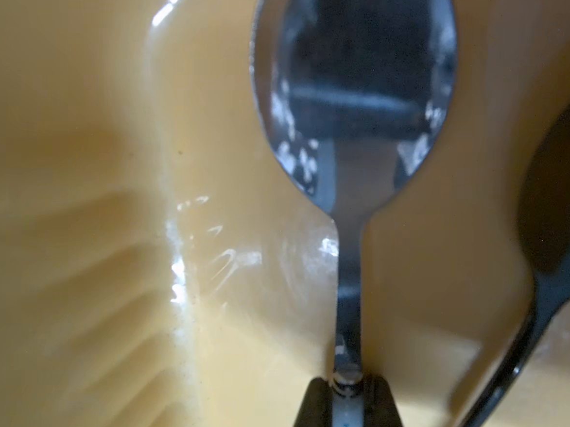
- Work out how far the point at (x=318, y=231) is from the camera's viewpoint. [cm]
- 8.0 centimeters
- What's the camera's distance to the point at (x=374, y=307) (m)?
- 0.084 meters
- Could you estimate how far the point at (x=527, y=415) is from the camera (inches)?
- 3.1 inches
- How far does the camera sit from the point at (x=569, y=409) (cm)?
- 7.4 centimeters
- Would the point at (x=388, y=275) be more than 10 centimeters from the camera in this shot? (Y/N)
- N
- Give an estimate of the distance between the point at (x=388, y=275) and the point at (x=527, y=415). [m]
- 0.054 meters
